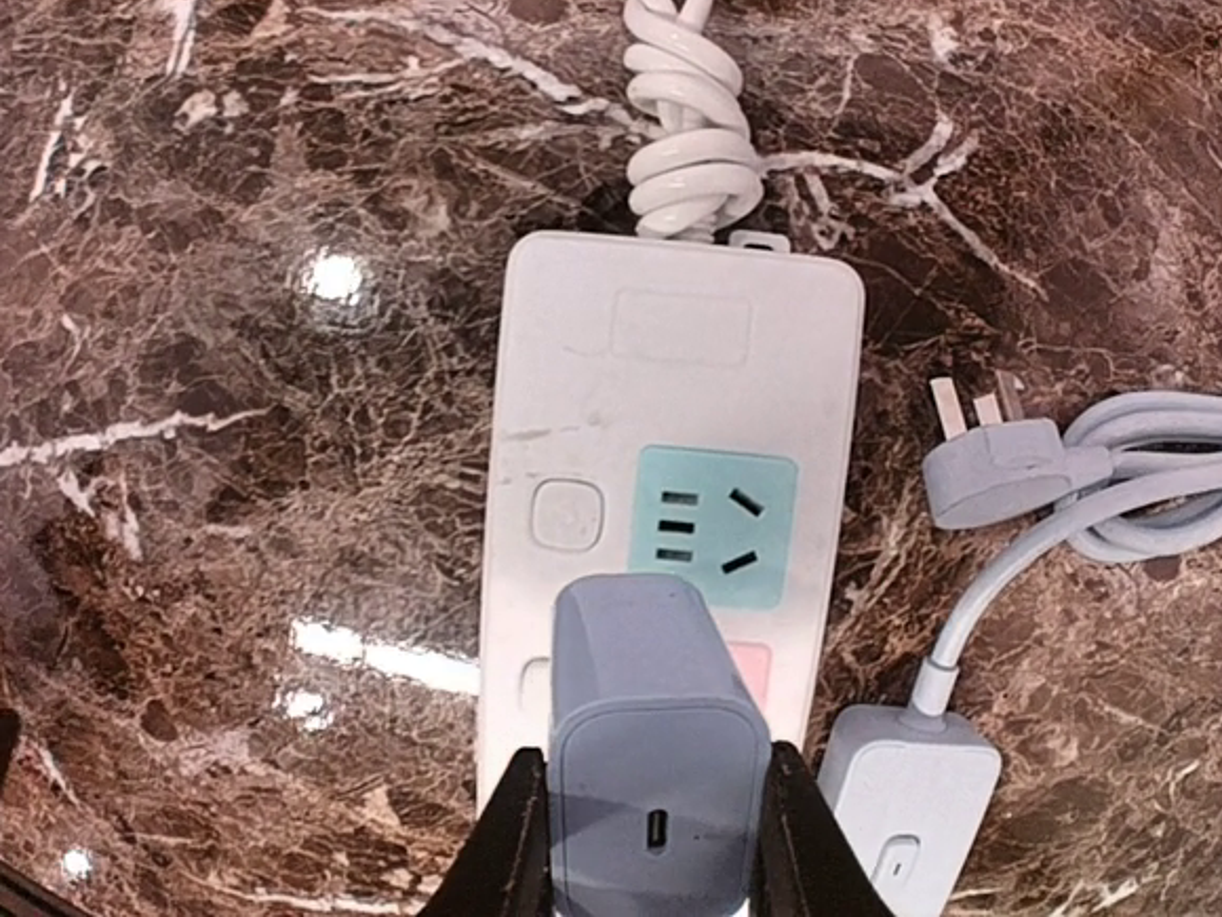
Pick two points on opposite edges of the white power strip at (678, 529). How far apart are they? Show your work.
Real size ≈ 7.7 cm
Edges: (487, 514), (836, 543)
Size in pixels = √((836 - 487)² + (543 - 514)²) = 350 px
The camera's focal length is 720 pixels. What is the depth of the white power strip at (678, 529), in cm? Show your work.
Depth = focal length × real size / size in pixels = 720 × 7.7 / 350 = 15.8 cm
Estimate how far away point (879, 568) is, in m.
0.185
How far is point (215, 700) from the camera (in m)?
0.189
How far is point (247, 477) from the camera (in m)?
0.185
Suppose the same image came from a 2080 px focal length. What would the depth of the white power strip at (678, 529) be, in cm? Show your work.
Depth = focal length × real size / size in pixels = 2080 × 7.7 / 350 = 45.8 cm
